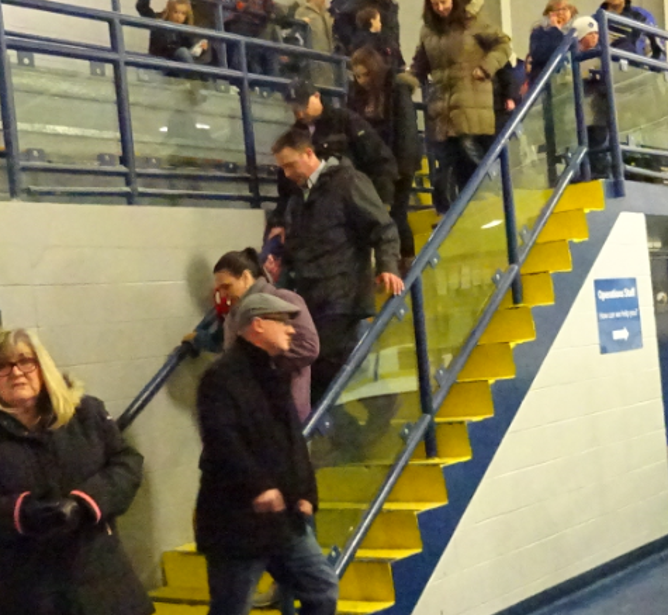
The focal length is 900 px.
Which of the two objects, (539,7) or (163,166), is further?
(539,7)

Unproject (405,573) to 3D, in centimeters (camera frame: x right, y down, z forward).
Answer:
(28, 104, 356)

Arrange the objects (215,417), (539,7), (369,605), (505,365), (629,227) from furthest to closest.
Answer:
(539,7), (629,227), (505,365), (369,605), (215,417)

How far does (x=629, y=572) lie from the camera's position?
467 centimetres

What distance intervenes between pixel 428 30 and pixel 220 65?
51.5 inches

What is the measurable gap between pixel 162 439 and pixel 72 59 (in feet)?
6.36

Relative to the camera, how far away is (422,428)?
12.6ft

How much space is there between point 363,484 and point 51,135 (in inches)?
86.8

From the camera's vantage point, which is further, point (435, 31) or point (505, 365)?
point (435, 31)

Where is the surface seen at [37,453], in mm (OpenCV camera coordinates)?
(-761, 375, 2347)

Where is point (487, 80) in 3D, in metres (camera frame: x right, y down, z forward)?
(0.83, -1.23, 4.86)

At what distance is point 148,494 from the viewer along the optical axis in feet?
13.5

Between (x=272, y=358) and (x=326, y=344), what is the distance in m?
0.98

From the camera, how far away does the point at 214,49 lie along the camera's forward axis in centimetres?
584

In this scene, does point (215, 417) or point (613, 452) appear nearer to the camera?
point (215, 417)

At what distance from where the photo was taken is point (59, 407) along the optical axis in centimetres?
236

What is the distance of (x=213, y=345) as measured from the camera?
13.8 ft

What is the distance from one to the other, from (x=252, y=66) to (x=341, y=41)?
23.3 inches

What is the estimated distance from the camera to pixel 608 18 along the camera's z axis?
4.90m

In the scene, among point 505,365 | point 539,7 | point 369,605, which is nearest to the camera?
point 369,605

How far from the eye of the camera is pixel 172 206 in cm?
455

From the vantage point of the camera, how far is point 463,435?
12.9ft

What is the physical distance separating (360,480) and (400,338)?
59cm
